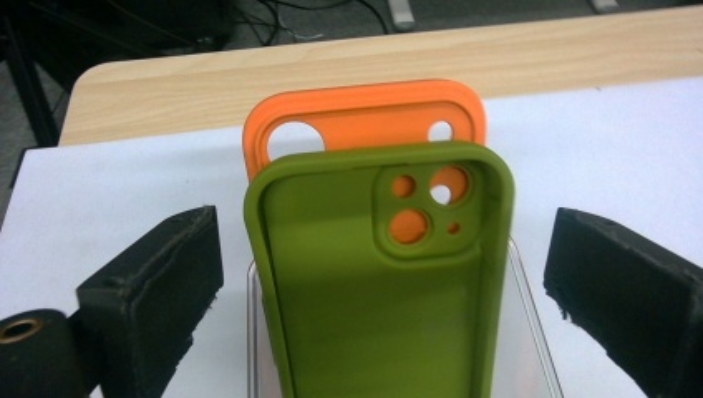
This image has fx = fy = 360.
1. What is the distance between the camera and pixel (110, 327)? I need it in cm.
5.7 cm
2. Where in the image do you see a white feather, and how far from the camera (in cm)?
Not in the image
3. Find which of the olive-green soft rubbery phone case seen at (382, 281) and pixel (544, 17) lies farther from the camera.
Pixel (544, 17)
